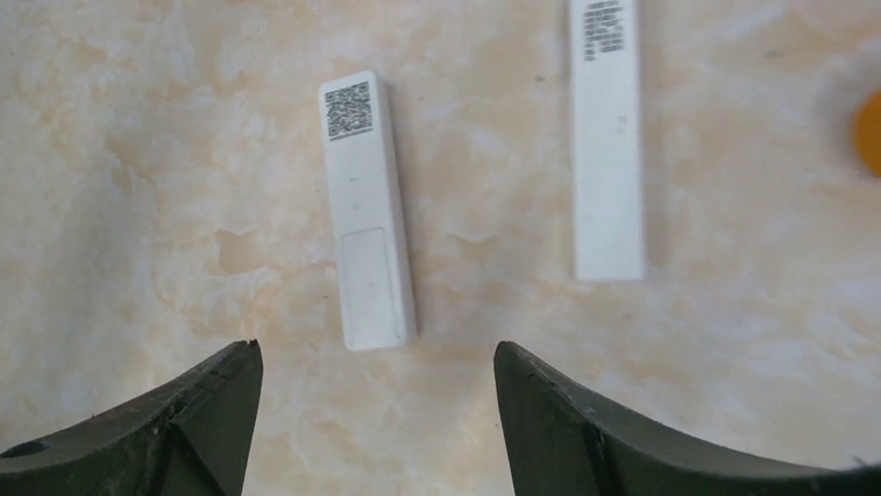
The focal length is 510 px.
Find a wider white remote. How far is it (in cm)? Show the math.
Position in the image: (366, 210)
Opposite edges: (352, 75), (382, 347)
Apparent size = sqrt((382 - 352)^2 + (347 - 75)^2) = 274 px
Actual size: about 14.9 cm
Distance from the camera = focal length * actual size / apparent size = 510 * 14.9 / 274 = 27.7 cm
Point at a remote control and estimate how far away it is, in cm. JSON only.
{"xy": [608, 153], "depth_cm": 22.2}
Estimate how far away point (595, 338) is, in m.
0.242
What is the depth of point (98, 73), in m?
0.368
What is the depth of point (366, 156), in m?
0.272
